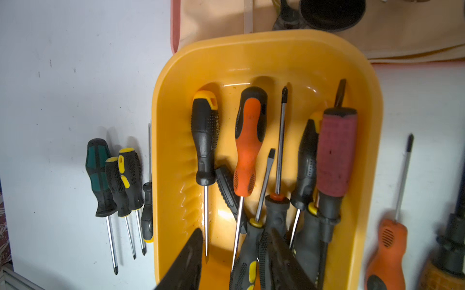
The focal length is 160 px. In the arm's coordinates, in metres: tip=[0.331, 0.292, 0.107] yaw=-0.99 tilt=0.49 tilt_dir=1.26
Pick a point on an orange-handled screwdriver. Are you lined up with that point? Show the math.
Orange-handled screwdriver: at (251, 121)
Going straight down, the gripper lands at: (260, 185)
Error right in the image ~ -0.005 m
Error up in the image ~ 0.065 m
Image right, in the arm's axes = (cos(yaw), sin(yaw)) = (cos(-0.99), sin(-0.99)) = (0.549, -0.836)
Image up, in the arm's axes = (-sin(yaw), cos(yaw)) = (0.836, 0.549)
Move = error right * image right + error up * image up = -0.005 * (0.549, -0.836) + 0.065 * (0.836, 0.549) = (0.052, 0.040) m
Target = tip + move = (0.331, 0.292) + (0.052, 0.040) = (0.383, 0.332) m
Length of the move = sqrt(0.052**2 + 0.040**2) = 0.066 m
Lined up (within 0.02 m)? 0.066 >= 0.02, so no
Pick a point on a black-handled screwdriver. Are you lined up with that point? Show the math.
Black-handled screwdriver: at (97, 147)
Going straight down, the gripper lands at: (260, 185)
Error right in the image ~ -0.219 m
Error up in the image ~ 0.033 m
Image right, in the arm's axes = (cos(yaw), sin(yaw)) = (cos(-0.99), sin(-0.99)) = (0.549, -0.836)
Image up, in the arm's axes = (-sin(yaw), cos(yaw)) = (0.836, 0.549)
Move = error right * image right + error up * image up = -0.219 * (0.549, -0.836) + 0.033 * (0.836, 0.549) = (-0.093, 0.201) m
Target = tip + move = (0.331, 0.292) + (-0.093, 0.201) = (0.238, 0.493) m
Length of the move = sqrt((-0.093)**2 + 0.201**2) = 0.221 m
Lined up (within 0.02 m)? 0.221 >= 0.02, so no
